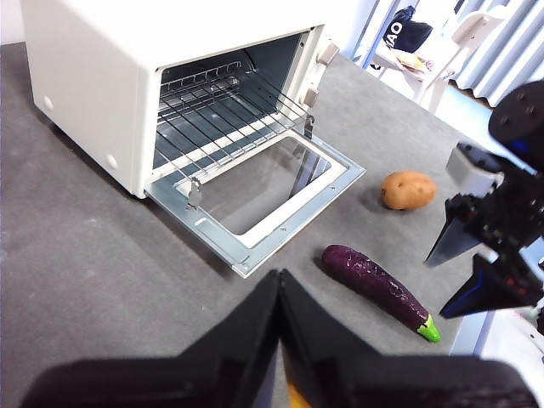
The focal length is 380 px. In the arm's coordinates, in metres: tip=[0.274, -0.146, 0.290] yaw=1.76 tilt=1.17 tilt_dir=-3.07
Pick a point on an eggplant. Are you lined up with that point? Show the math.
Eggplant: pixel (377, 286)
Where the gripper would land if lowered vertically: below the picture
Error right in the picture ≈ 0.191 m
Error up in the picture ≈ 0.199 m
Picture right, in the arm's axes = (cos(yaw), sin(yaw)) = (cos(1.76), sin(1.76)) = (-0.188, 0.982)
Picture up, in the arm's axes = (-sin(yaw), cos(yaw)) = (-0.982, -0.188)
Move = error right × picture right + error up × picture up = 0.191 × (-0.188, 0.982) + 0.199 × (-0.982, -0.188) = (-0.231, 0.150) m
Goal = tip + move = (0.274, -0.146) + (-0.231, 0.150) = (0.043, 0.004) m
Distance to move = √((-0.231)² + 0.150²) = 0.275 m
Lined up (within 0.02 m)? 0.275 ≥ 0.02, so no
